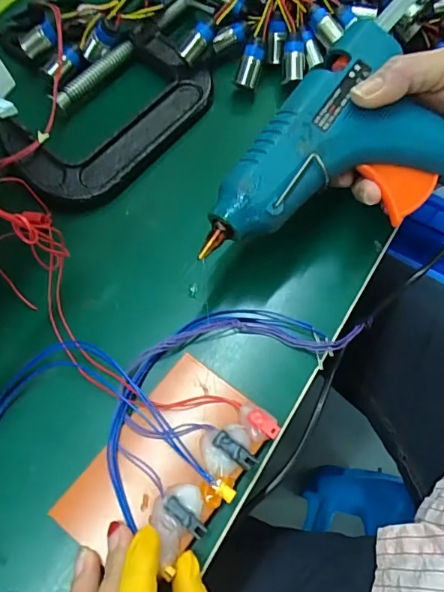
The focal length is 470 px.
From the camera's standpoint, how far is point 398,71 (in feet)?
0.902

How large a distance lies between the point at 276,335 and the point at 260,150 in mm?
114

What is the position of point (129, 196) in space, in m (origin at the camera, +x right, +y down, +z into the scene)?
(-0.068, -0.072, 0.355)

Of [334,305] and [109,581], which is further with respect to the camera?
[334,305]

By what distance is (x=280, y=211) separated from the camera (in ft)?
0.899

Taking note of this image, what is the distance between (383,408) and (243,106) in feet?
1.120

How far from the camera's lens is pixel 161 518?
0.252 meters

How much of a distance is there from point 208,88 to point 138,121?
6.5cm

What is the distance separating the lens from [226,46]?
39.8 cm

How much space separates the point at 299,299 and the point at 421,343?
23.6 cm

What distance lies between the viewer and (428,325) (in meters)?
0.500

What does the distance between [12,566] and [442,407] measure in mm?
395

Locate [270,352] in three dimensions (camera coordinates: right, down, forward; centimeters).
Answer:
(3.2, 3.7, 30.9)

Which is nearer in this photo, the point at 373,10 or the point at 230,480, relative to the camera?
the point at 230,480

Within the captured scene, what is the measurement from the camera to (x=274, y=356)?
30.9cm

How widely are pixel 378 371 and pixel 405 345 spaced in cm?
4.0

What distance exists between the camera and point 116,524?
24.8cm

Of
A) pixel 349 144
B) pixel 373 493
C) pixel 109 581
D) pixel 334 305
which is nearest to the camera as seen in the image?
pixel 109 581

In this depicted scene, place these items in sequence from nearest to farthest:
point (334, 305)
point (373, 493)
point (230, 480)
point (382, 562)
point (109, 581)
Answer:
point (109, 581) → point (230, 480) → point (334, 305) → point (382, 562) → point (373, 493)

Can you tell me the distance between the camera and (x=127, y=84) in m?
0.397

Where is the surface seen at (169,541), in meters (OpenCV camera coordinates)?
(-0.028, 0.130, 0.245)

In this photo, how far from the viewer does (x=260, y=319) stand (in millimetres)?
314

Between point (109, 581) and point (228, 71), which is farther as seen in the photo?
point (228, 71)
